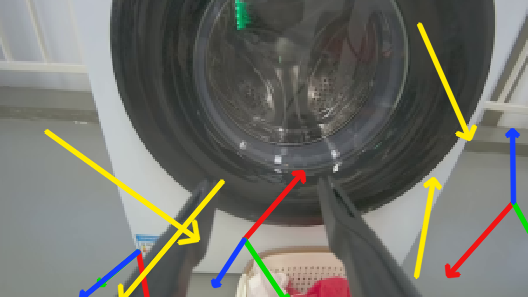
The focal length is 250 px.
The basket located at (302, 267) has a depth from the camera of 19.7 inches.
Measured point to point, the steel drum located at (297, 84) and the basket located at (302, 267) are 14.0 inches apart.
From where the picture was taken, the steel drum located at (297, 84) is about 15.0 inches away.
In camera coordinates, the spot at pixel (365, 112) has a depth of 15.1 inches.
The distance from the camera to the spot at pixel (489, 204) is 32.3 inches.
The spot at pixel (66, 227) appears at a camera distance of 26.2 inches.
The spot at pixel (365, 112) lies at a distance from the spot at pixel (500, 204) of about 33.3 inches.
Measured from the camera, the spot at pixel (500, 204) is 32.6 inches away.
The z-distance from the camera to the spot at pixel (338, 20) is 12.5 inches.
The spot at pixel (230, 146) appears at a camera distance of 15.6 inches.
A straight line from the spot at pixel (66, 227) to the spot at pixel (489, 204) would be 51.2 inches long.
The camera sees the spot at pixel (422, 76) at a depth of 12.2 inches.
